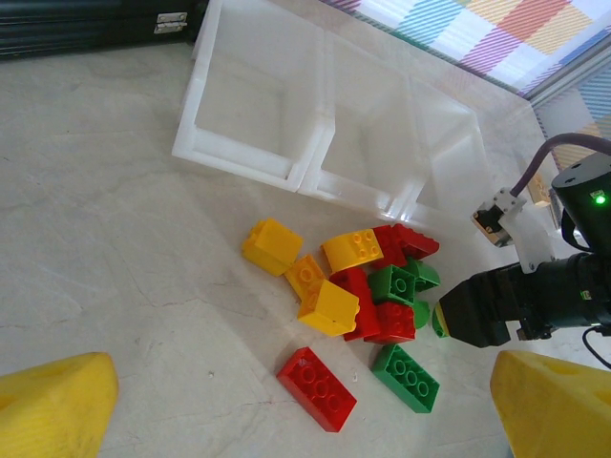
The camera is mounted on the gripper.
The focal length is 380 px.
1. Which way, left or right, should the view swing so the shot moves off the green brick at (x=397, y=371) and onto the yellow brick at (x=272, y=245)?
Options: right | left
left
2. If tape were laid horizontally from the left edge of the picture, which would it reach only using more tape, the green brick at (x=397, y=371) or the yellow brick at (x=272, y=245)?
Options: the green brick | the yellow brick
the green brick
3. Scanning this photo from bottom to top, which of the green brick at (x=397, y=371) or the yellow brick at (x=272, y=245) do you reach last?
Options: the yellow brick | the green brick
the yellow brick
